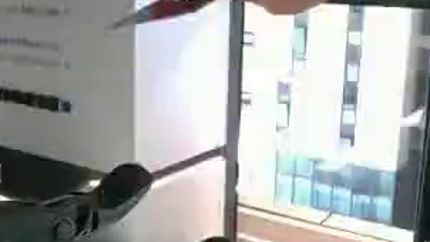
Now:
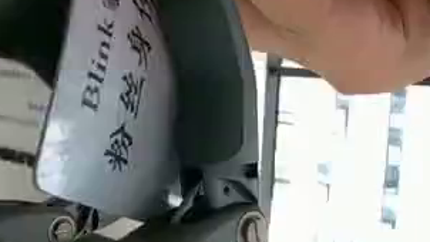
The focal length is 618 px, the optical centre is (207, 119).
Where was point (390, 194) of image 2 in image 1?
[349, 110]
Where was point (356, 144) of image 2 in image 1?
[315, 63]
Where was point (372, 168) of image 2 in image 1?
[331, 86]
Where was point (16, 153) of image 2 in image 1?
out of view
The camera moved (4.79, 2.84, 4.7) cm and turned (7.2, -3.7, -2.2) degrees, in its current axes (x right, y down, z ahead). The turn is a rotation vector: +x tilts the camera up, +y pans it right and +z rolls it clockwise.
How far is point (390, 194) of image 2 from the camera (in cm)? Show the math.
Match in image 1: (349, 110)
Lens distortion: small
Without the rotation = (349, 110) rotated by (-7.2, 3.7, 2.2) degrees = (392, 195)
Shift in x = 392 - 390 = 2 px, too small to triangulate
Estimated depth ~ 391.4 cm
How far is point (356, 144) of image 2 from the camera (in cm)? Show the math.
Match in image 1: (315, 63)
Lens distortion: small
Without the rotation = (315, 63) rotated by (-7.2, 3.7, 2.2) degrees = (357, 146)
Shift in y = 146 - 144 = 2 px, too small to triangulate
Estimated depth ~ 402.0 cm
